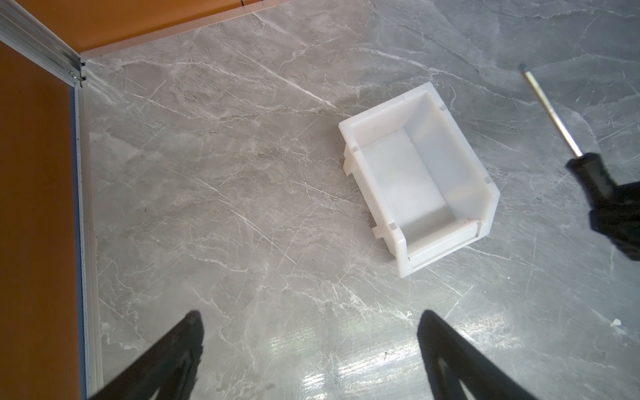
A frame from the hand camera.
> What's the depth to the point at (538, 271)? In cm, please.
Roughly 28.7 cm.
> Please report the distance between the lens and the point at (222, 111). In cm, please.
The point at (222, 111) sits about 36.3 cm away.
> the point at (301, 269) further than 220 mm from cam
Yes.
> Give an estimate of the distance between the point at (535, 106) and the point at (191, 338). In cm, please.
roughly 48.4 cm
